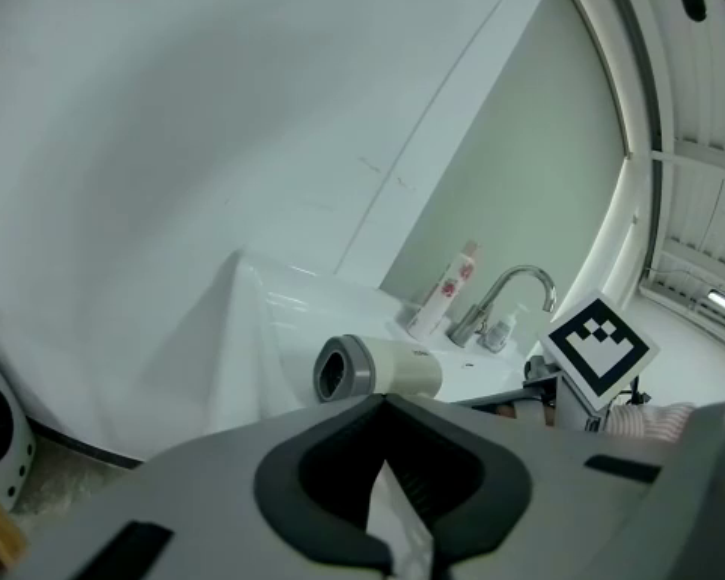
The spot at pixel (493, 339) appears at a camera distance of 59.9 cm.
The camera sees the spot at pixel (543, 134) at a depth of 58.3 cm.
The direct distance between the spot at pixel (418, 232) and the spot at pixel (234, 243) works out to 44.1 cm.
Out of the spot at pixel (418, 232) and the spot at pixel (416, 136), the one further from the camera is the spot at pixel (418, 232).
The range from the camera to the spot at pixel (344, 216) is 35.6 cm.
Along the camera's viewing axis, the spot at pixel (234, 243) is 31.5 cm out.
